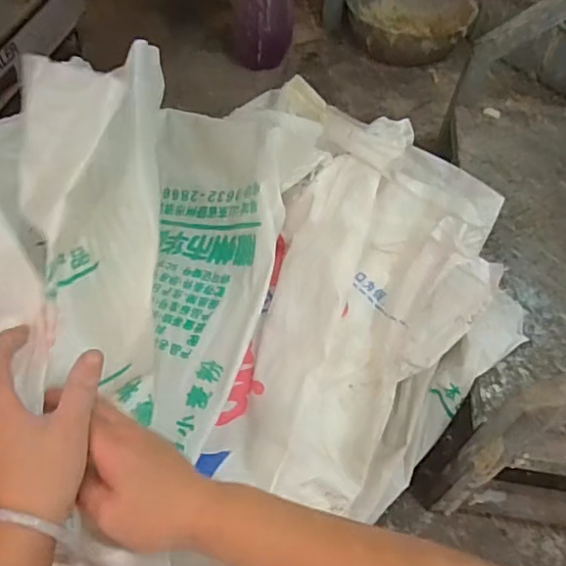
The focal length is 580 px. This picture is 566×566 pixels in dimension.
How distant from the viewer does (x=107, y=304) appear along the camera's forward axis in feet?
1.522

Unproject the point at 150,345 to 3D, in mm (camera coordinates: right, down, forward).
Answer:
(-108, 51, 467)

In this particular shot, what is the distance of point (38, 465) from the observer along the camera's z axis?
1.109 ft

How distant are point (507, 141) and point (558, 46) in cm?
56.5

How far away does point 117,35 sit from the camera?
1376 mm

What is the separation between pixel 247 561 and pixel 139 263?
0.244m

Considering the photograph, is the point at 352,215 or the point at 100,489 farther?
the point at 352,215

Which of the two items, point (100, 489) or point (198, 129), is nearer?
point (100, 489)

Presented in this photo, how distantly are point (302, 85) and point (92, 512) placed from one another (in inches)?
24.94

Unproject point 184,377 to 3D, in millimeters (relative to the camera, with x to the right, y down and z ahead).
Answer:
(-100, 96, 581)

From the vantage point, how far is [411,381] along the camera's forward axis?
643 millimetres

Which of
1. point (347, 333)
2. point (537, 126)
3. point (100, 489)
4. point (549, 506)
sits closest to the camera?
point (100, 489)

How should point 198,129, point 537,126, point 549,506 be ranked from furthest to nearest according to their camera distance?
point 537,126 > point 198,129 > point 549,506

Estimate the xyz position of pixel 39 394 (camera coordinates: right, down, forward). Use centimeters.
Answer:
(-16.5, 7.5, 38.5)

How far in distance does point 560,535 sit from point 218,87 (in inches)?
39.91

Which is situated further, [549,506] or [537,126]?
[537,126]

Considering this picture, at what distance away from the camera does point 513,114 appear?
905mm

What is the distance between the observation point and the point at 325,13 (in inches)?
55.13

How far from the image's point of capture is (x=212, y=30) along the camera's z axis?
4.712 feet

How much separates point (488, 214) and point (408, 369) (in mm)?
202

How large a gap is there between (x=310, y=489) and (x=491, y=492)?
264 mm

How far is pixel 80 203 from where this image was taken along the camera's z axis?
1.665ft

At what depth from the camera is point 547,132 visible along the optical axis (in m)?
0.894
